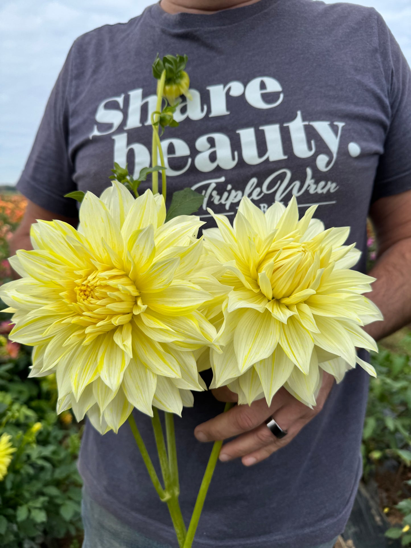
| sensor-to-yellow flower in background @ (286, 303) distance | 57.0 cm |
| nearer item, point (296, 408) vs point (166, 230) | point (166, 230) |
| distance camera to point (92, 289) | 55.9 cm |
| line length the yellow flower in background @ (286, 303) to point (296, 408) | 18.9 cm |
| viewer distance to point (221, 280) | 58.2 cm |
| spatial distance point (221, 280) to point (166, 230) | 7.9 cm |
